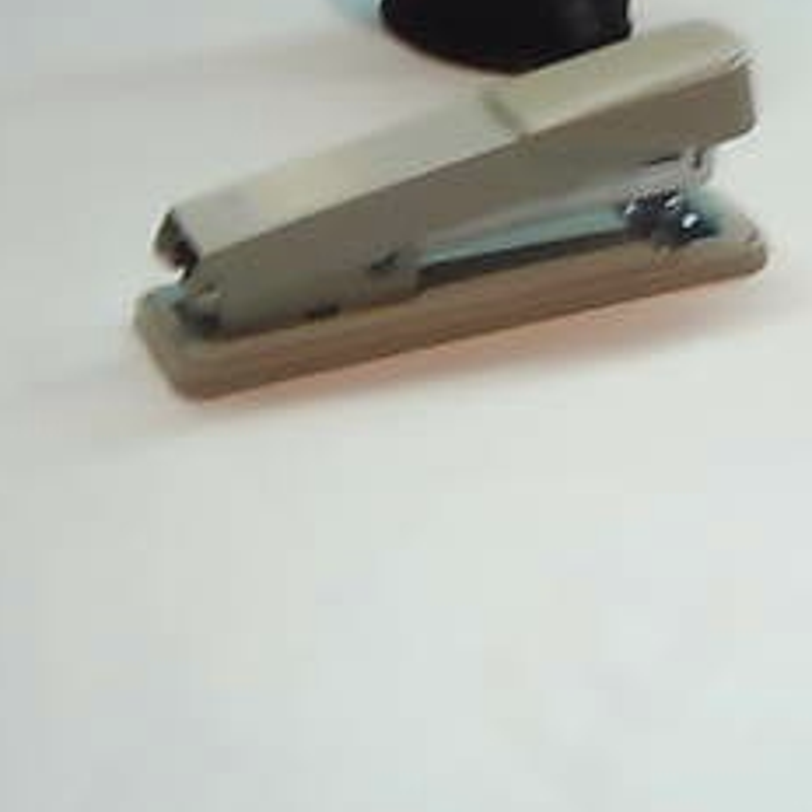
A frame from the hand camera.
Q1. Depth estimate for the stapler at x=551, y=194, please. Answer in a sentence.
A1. Seen from the camera, the stapler at x=551, y=194 lies at a depth of 0.371 m.

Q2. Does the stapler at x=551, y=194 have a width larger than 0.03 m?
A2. yep

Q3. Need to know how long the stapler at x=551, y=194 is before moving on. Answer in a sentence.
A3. A ruler laid along the stapler at x=551, y=194 would read about 0.133 m.

